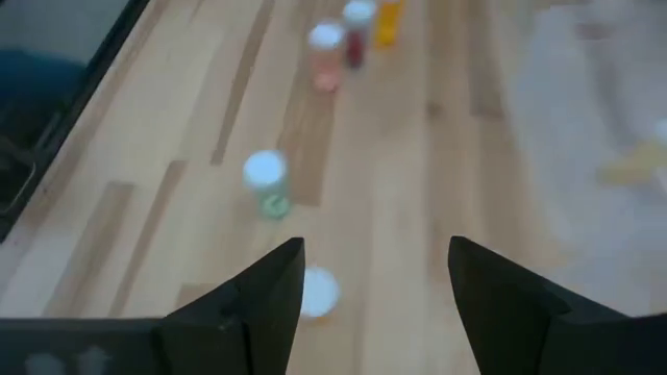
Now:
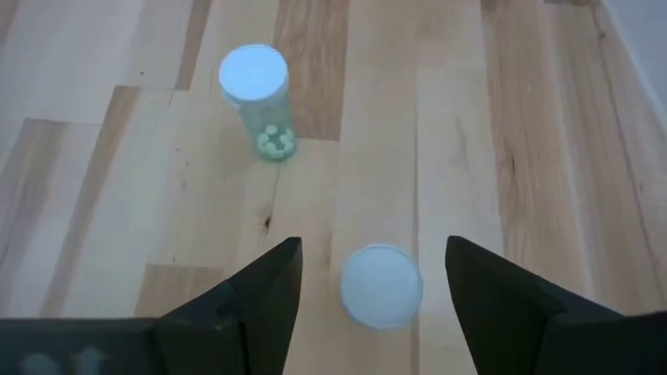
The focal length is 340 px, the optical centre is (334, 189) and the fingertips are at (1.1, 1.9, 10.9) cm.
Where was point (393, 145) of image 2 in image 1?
[356, 212]
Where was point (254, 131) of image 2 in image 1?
[262, 198]
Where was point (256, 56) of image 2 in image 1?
[266, 161]
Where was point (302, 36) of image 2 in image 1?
[298, 134]
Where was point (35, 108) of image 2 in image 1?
[117, 171]
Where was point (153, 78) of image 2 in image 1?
[196, 156]
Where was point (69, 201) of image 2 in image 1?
[132, 240]
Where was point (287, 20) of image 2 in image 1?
[290, 122]
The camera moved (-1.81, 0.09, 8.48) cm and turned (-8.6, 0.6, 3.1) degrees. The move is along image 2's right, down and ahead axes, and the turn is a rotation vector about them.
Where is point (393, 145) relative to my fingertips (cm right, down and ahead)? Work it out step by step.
In image 1: (356, 212)
Lens distortion: small
Without the rotation = (356, 212) rotated by (8.6, -0.6, -3.1) degrees = (352, 160)
Parallax in x = 352 - 393 = -41 px
Pixels from centre = 352 - 334 = 18 px
Depth = (focal length × move right - pixels from centre × move ahead) / parallax = (340 × (-1.81) - 18 × 8.48) / (-41) = (-615.4 - 152.64) / (-41) = -768.04 / (-41) = 18.7 cm
Right of the camera = (x - centre x) × depth / focal length = (393 - 334) × 18.7 / 340 = 3.2 cm
Down from the camera = (y - centre y) × depth / focal length = (145 - 189) × 18.7 / 340 = -2.4 cm
Offset = (right, down, depth) - fingertips = (3.2, -2.4, 18.7) - (1.1, 1.9, 10.9) = (2.1, -4.3, 7.8) cm
Would the fingertips close on that exact spot? no
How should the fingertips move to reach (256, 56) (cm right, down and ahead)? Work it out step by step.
In image 1: (266, 161)
Lens distortion: small
Without the rotation = (266, 161) rotated by (8.6, -0.6, -3.1) degrees = (258, 112)
Parallax in y = 112 - 56 = 56 px
Pixels from centre = 112 - 189 = -77 px
Depth = (focal length × move down - pixels from centre × move ahead) / parallax = (340 × 0.09 - (-77) × 8.48) / 56 = (30.6 - (-652.96)) / 56 = 683.56 / 56 = 12.2 cm
Right of the camera = (x - centre x) × depth / focal length = (256 - 334) × 12.2 / 340 = -2.8 cm
Down from the camera = (y - centre y) × depth / focal length = (56 - 189) × 12.2 / 340 = -4.8 cm
Offset = (right, down, depth) - fingertips = (-2.8, -4.8, 12.2) - (1.1, 1.9, 10.9) = (-3.9, -6.7, 1.3) cm
Would the fingertips close on that exact spot? no
